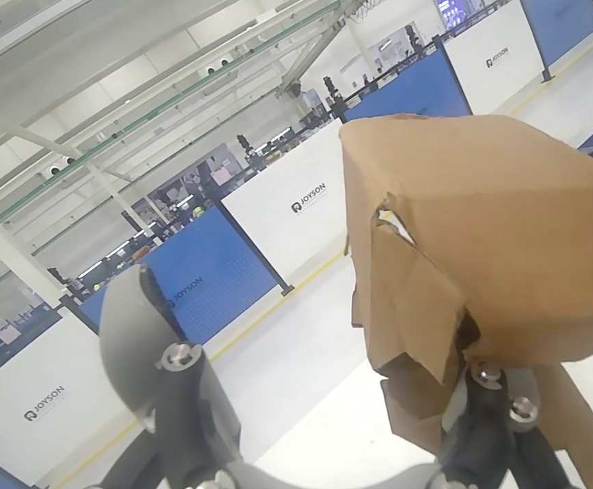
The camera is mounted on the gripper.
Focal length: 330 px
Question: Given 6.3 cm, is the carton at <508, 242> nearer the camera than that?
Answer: no

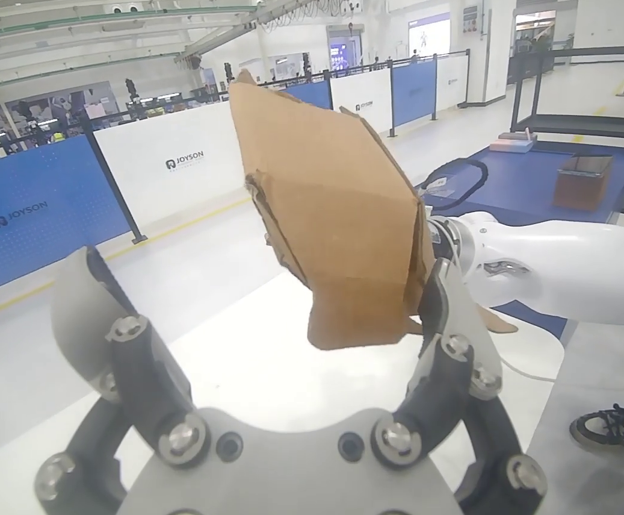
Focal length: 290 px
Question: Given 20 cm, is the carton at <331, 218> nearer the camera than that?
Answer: yes

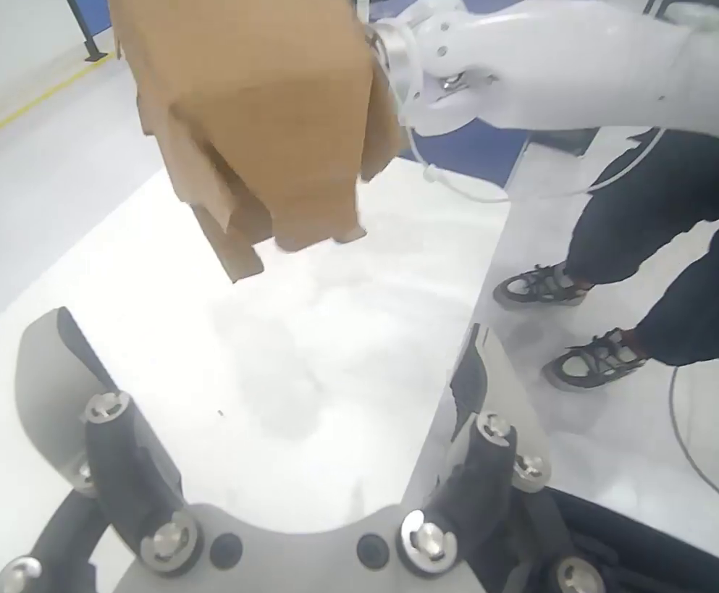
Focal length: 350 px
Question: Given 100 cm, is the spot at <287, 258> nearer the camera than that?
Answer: yes

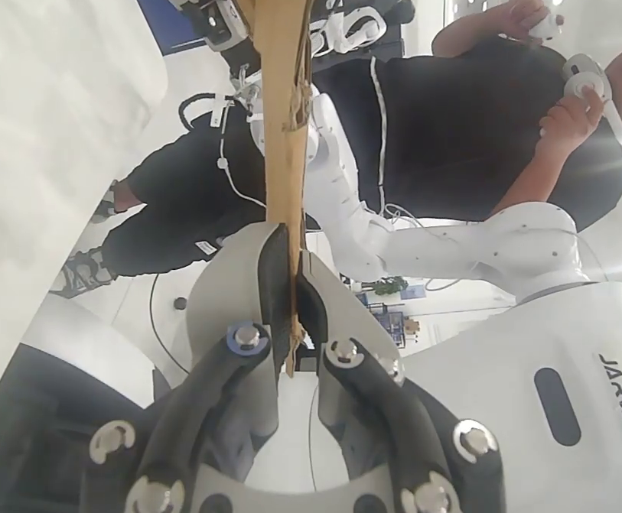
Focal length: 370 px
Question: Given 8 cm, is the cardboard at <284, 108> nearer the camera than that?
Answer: no

